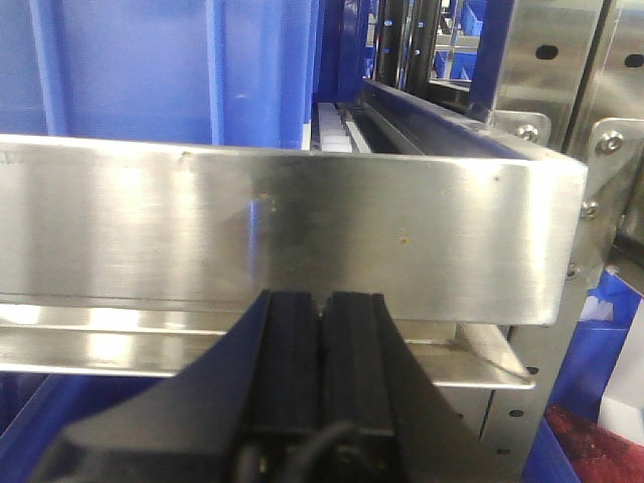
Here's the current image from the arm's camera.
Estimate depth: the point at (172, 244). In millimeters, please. 204 mm
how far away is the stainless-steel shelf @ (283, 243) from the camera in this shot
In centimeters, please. 20.5 cm
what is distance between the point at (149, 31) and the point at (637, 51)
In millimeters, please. 274 mm
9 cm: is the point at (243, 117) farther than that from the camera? yes
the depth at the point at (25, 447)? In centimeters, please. 62.1 cm
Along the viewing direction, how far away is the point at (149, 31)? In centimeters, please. 20.3 cm
